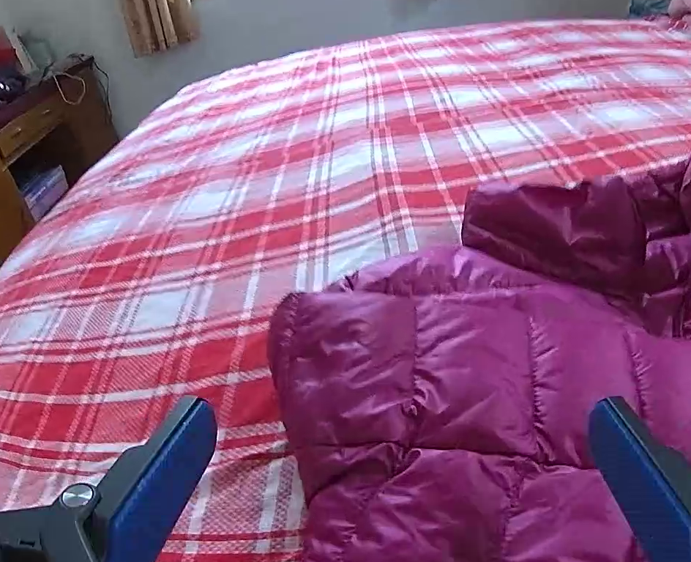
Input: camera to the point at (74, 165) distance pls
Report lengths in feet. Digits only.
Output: 6.0
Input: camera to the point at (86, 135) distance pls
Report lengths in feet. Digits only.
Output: 6.1
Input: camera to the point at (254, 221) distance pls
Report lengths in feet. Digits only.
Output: 1.4
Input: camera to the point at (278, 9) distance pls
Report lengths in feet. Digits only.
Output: 5.8
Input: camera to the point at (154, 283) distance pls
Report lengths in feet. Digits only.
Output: 1.2
